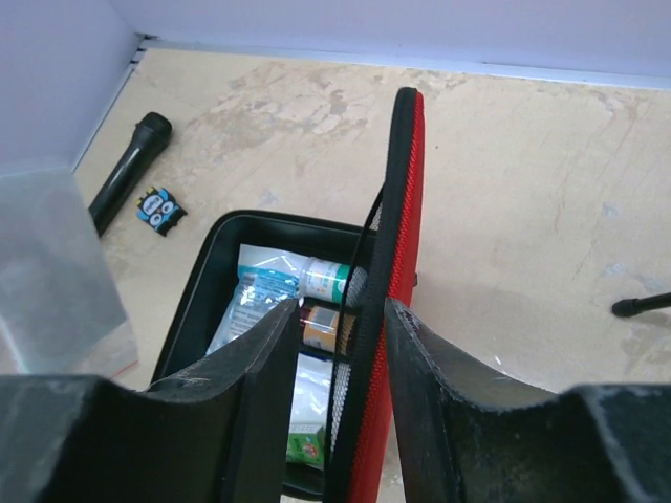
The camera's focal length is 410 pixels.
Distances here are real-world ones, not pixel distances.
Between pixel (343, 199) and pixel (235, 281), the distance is 17.2cm.
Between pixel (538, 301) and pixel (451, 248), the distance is 11.0cm.
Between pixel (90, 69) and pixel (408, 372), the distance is 84.8cm.
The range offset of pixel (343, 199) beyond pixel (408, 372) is 44.2cm.
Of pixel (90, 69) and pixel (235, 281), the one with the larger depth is pixel (90, 69).
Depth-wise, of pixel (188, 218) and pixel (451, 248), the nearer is pixel (451, 248).
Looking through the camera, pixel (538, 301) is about 44.3cm away.
